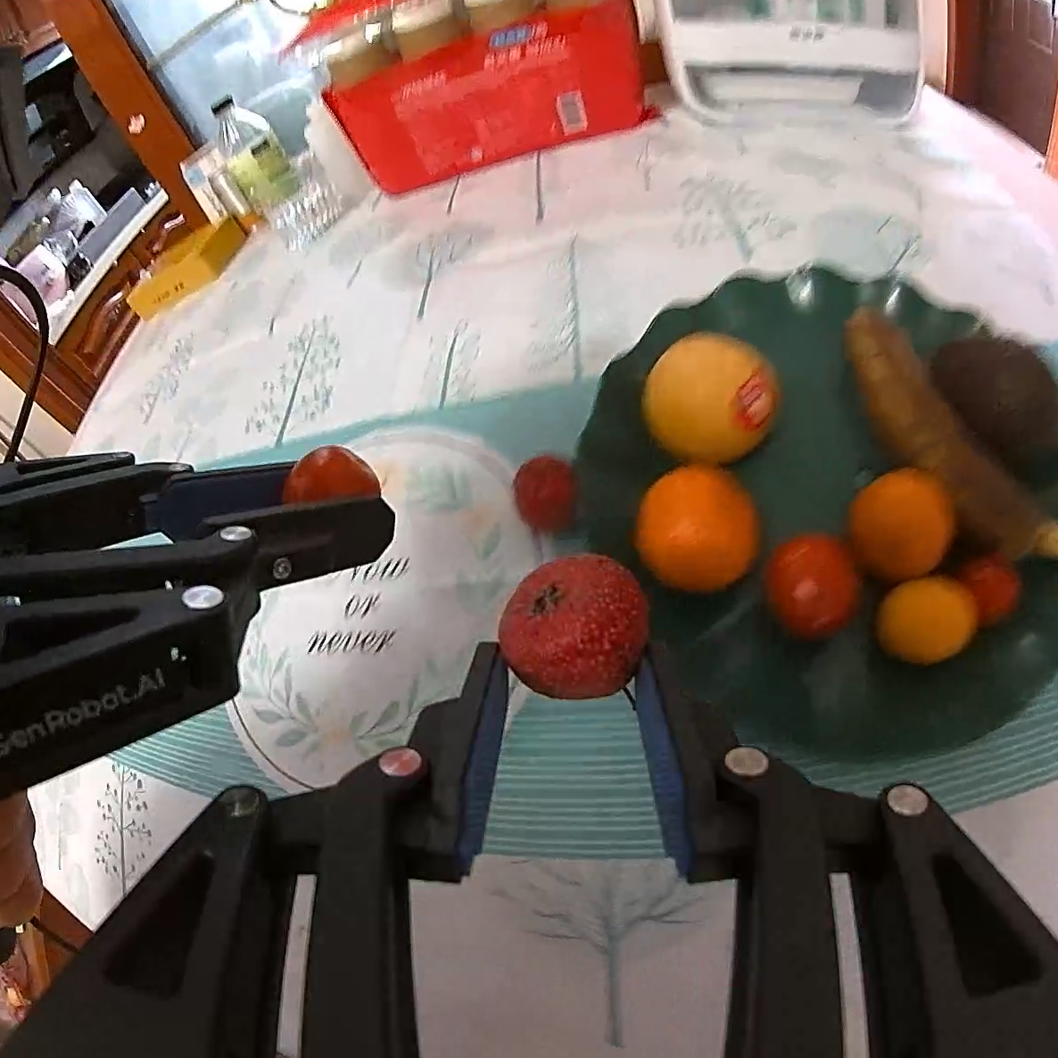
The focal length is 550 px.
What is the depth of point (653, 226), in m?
0.346
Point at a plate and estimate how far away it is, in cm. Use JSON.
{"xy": [838, 697], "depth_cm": 16.6}
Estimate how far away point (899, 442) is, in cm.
19.0
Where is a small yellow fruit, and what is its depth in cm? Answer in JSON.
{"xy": [709, 394], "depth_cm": 20.3}
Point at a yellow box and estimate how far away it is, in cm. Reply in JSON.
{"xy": [194, 261], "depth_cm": 51.4}
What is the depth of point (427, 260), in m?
0.395
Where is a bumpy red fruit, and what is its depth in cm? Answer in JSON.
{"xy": [575, 620], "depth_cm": 11.1}
